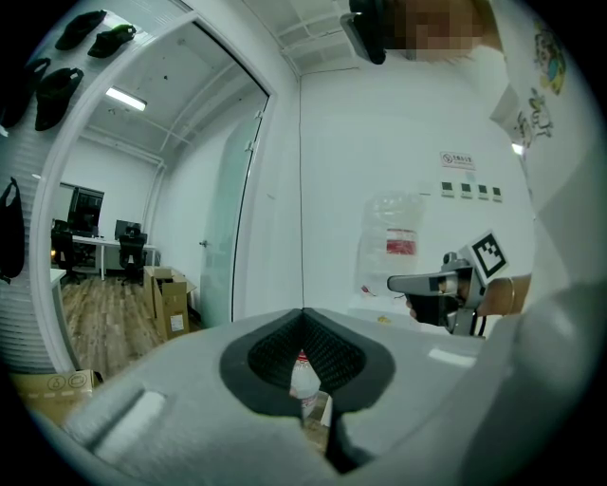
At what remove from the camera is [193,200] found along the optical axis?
70.87 inches

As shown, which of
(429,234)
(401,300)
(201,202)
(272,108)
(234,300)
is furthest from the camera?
(201,202)

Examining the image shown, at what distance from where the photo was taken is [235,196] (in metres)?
0.90

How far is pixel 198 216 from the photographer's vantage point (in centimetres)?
162.0

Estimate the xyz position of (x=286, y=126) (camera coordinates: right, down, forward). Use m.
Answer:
(-0.153, -1.064, 1.131)

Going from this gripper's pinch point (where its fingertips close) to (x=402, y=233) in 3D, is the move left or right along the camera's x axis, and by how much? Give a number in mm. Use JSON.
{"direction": "right", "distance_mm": 382}

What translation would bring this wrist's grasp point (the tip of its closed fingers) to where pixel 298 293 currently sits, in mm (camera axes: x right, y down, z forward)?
(-41, 309, 813)

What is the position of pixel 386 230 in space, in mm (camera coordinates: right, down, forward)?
(334, -39, 525)

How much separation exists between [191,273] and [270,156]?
1.75 metres

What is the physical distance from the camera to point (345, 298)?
0.79 meters

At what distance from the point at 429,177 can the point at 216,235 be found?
1625 mm

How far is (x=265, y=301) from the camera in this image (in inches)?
39.85

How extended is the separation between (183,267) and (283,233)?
178.5 centimetres

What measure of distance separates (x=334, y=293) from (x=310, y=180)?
0.78 metres

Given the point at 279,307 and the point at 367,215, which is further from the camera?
the point at 279,307

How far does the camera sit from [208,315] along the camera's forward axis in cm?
121.4

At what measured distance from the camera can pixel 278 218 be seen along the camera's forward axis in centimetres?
105.9

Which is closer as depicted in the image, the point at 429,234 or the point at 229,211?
the point at 429,234

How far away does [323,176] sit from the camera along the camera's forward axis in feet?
3.08

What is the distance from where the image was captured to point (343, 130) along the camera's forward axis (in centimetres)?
91.0

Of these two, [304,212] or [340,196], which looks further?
[304,212]

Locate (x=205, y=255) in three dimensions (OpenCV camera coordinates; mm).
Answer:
(-1044, 170, 1347)

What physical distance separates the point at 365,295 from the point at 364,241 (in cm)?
24.8

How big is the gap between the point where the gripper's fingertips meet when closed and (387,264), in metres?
0.52

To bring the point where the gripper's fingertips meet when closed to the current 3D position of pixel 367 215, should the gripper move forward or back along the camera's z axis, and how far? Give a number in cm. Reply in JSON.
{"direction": "forward", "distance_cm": 49.8}

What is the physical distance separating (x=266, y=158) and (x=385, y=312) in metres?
1.17

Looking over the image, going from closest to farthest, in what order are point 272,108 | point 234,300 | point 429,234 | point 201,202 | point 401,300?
point 401,300 → point 429,234 → point 234,300 → point 272,108 → point 201,202
